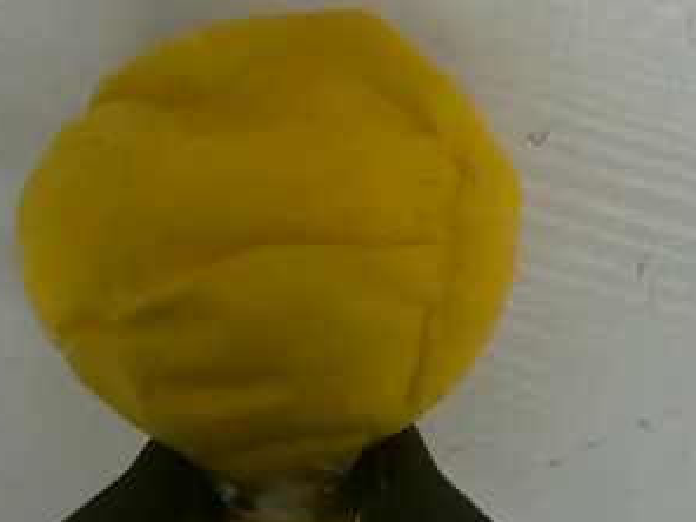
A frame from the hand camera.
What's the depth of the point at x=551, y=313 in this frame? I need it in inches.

I'd say 6.2 inches.

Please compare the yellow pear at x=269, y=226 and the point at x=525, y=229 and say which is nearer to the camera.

It looks like the yellow pear at x=269, y=226 is nearer.

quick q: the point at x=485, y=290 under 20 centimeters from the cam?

yes

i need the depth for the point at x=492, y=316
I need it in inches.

Maybe 4.9 inches.

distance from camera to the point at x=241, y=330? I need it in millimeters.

Estimated at 109 millimeters.

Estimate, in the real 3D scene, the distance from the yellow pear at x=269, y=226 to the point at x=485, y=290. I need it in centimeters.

That's roughly 3.1 centimeters.

